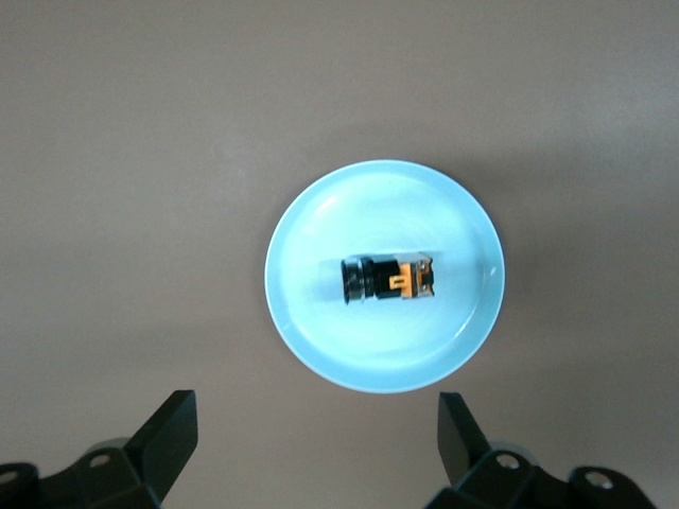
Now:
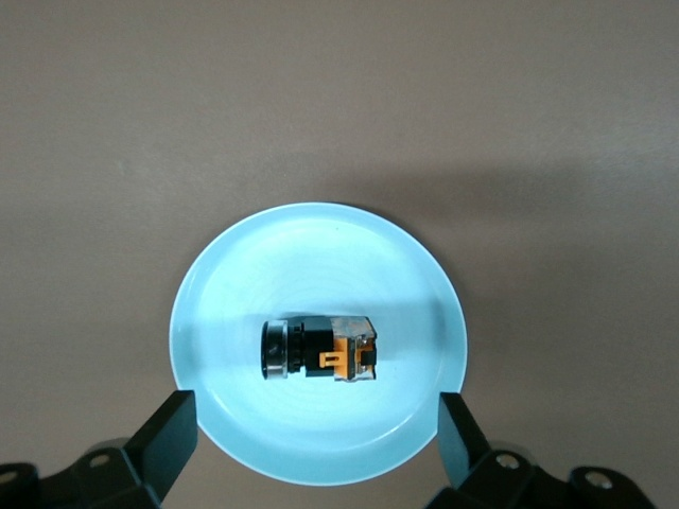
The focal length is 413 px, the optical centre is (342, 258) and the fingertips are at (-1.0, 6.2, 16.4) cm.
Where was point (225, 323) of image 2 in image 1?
[307, 269]
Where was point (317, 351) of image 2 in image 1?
[387, 275]
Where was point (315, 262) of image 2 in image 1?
[375, 211]
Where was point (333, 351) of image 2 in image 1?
[400, 275]
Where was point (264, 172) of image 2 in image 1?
[328, 143]
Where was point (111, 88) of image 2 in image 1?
[200, 88]
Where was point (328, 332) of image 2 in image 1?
[393, 262]
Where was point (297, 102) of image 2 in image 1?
[349, 84]
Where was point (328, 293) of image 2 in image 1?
[388, 235]
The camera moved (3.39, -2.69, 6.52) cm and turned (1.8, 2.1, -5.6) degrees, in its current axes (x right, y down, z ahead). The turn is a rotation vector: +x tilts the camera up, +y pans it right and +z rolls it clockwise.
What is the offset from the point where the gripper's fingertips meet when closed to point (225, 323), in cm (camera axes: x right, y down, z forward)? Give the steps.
Same point in image 1: (307, 269)
Lens distortion: small
Corrected for the turn = (307, 269) rotated by (-1.8, -2.1, 5.6) degrees = (290, 278)
Parallax in x = 290 - 225 = 65 px
Pixels from centre = 290 - 342 = -52 px
Depth = (focal length × move right - pixels from centre × move ahead) / parallax = (413 × 3.39 - (-52) × 6.52) / 65 = (1400.07 - (-339.04)) / 65 = 1739.11 / 65 = 26.8 cm
Right of the camera = (x - centre x) × depth / focal length = (225 - 342) × 26.8 / 413 = -7.6 cm
Down from the camera = (y - centre y) × depth / focal length = (323 - 258) × 26.8 / 413 = 4.2 cm
From the fingertips = (right, down, depth) - fingertips = (-7.6, 4.2, 26.8) - (-1.0, 6.2, 16.4) = (-6.6, -2.0, 10.4) cm
Between the fingers? no
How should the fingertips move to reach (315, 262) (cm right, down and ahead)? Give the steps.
Same point in image 1: (375, 211)
Lens distortion: small
Corrected for the turn = (375, 211) rotated by (-1.8, -2.1, 5.6) degrees = (364, 227)
Parallax in x = 364 - 315 = 49 px
Pixels from centre = 364 - 342 = 22 px
Depth = (focal length × move right - pixels from centre × move ahead) / parallax = (413 × 3.39 - 22 × 6.52) / 49 = (1400.07 - 143.44) / 49 = 1256.63 / 49 = 25.6 cm
Right of the camera = (x - centre x) × depth / focal length = (315 - 342) × 25.6 / 413 = -1.7 cm
Down from the camera = (y - centre y) × depth / focal length = (262 - 258) × 25.6 / 413 = 0.2 cm
From the fingertips = (right, down, depth) - fingertips = (-1.7, 0.2, 25.6) - (-1.0, 6.2, 16.4) = (-0.7, -6.0, 9.2) cm
Between the fingers? no
